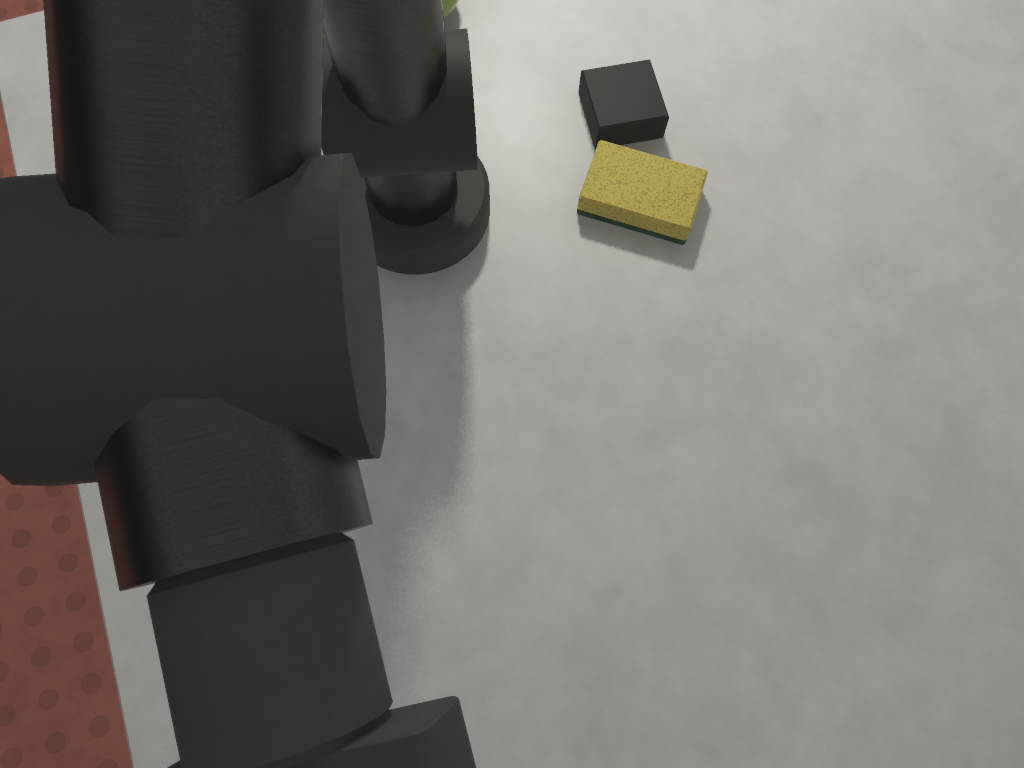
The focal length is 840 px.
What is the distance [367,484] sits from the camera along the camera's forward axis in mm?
598

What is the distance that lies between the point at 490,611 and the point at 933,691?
11.74 inches

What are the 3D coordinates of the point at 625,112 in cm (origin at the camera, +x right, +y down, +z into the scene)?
(9.2, -22.0, 67.7)

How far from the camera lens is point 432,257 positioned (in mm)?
631

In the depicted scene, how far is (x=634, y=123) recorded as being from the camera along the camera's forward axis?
2.217ft

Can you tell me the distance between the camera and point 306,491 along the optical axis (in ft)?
0.70

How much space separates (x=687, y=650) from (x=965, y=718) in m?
0.18

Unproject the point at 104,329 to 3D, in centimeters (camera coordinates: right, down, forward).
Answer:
(-9.8, -1.3, 20.1)

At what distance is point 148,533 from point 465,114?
1.238ft

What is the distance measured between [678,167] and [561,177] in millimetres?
95

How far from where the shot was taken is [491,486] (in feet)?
1.97

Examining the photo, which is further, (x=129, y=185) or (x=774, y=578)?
(x=774, y=578)

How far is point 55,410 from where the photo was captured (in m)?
0.21

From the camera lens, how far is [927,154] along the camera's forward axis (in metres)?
0.70

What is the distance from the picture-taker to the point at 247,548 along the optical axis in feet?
0.67

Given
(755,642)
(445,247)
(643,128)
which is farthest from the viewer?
(643,128)

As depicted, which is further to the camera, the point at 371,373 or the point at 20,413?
the point at 371,373
